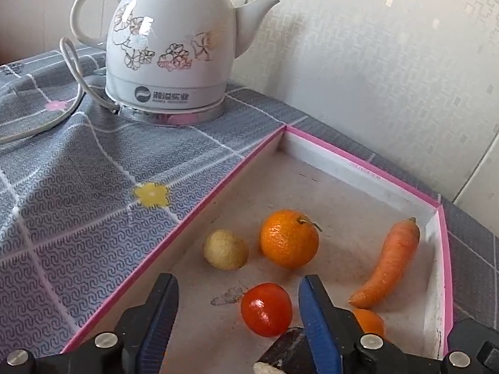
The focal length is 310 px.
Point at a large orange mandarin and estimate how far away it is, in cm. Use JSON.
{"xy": [288, 238], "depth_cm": 19.3}
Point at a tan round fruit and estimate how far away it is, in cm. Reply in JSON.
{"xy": [224, 249], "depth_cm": 18.3}
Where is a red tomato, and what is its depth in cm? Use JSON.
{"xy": [266, 308], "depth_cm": 16.1}
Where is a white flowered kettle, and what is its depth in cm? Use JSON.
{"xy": [176, 33], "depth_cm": 26.0}
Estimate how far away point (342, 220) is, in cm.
26.0
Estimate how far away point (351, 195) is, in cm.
29.1
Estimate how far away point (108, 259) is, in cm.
18.2
